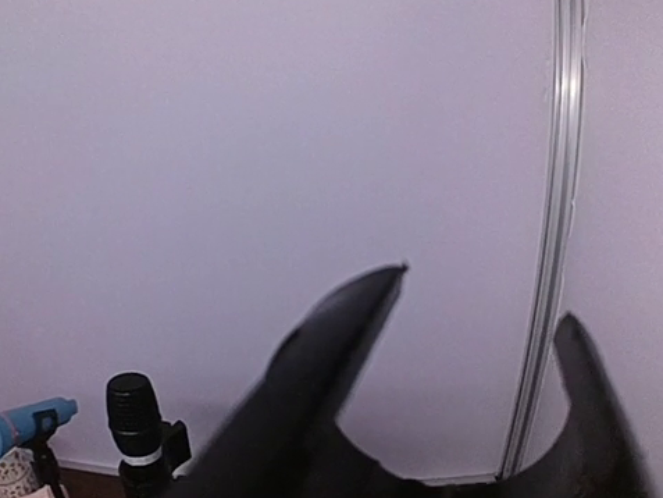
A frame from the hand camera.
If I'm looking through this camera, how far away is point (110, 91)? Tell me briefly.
Along the camera's viewing axis, point (110, 91) is 0.601 m out.

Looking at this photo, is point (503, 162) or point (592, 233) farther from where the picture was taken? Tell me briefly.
Between point (592, 233) and point (503, 162), the one that lies farther from the camera is point (503, 162).

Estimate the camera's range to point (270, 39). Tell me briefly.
Point (270, 39) is at a depth of 0.583 m.

